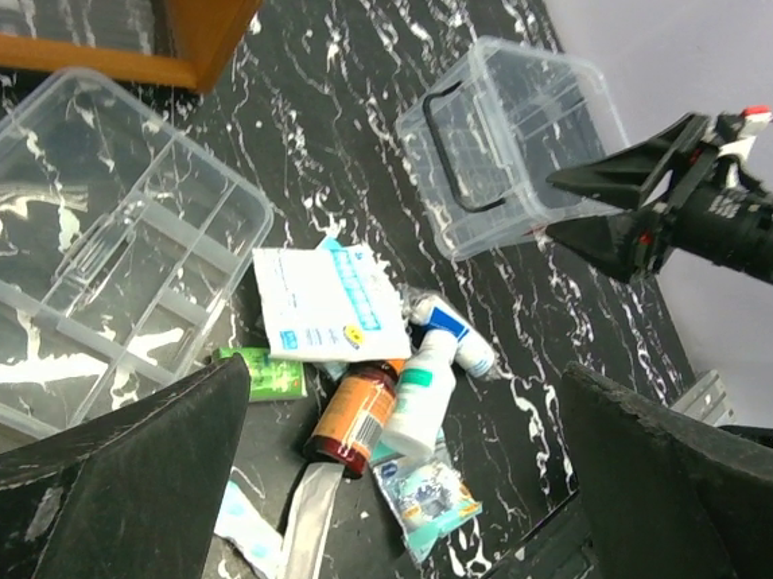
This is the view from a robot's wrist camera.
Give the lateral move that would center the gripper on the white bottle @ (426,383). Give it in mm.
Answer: right by 16 mm
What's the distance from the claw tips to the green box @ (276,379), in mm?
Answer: approx. 223 mm
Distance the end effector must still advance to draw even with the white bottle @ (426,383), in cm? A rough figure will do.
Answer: approx. 13 cm
